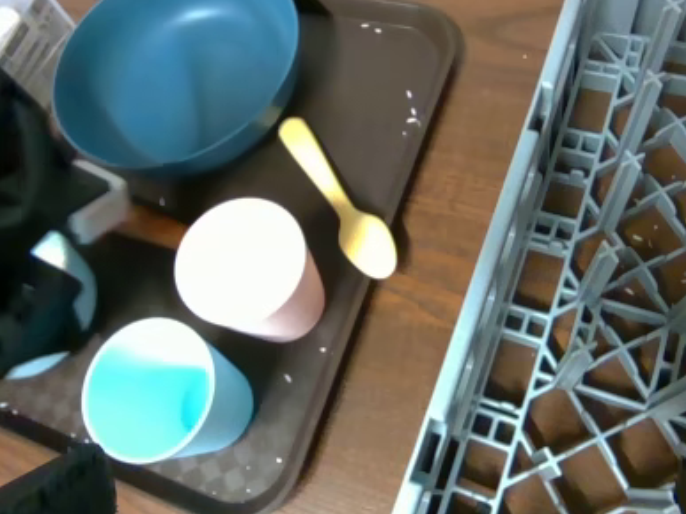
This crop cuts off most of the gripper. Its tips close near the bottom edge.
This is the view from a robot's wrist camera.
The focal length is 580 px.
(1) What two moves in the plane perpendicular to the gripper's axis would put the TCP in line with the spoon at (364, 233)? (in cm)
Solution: Left: 1.6 cm, then down: 6.0 cm
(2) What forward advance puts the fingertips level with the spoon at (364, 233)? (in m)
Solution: 0.294 m
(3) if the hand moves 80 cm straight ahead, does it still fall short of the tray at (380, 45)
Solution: No
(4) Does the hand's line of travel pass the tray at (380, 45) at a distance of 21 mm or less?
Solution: No
